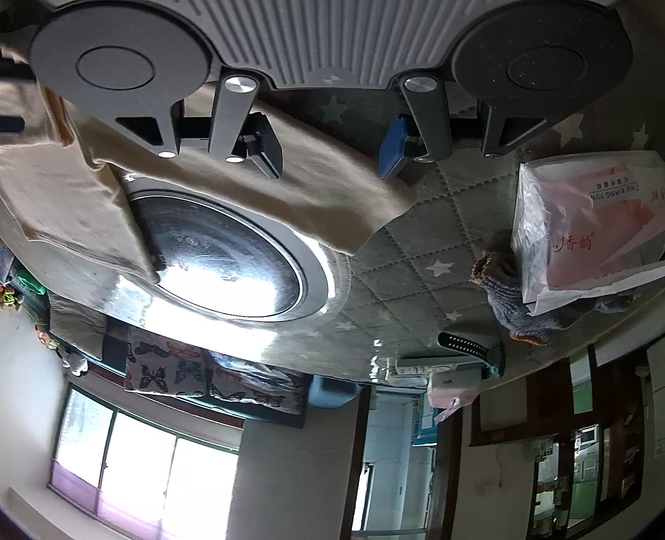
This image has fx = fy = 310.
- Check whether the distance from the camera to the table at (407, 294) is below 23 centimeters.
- no
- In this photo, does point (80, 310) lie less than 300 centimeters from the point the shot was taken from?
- yes
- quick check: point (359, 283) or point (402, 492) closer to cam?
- point (359, 283)
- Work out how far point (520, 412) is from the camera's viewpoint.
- 185.2 centimeters
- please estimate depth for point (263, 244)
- 27.1 centimeters
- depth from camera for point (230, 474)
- 209.7 centimeters
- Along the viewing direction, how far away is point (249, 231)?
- 26.0 centimeters
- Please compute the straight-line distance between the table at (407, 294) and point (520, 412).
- 246.8 centimeters
